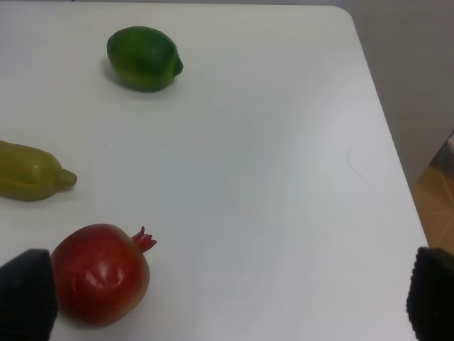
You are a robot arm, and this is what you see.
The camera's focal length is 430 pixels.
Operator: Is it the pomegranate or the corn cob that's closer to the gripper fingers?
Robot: the pomegranate
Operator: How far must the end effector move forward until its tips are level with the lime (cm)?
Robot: 40 centimetres
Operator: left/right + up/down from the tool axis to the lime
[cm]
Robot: 8 centimetres left, 0 centimetres up
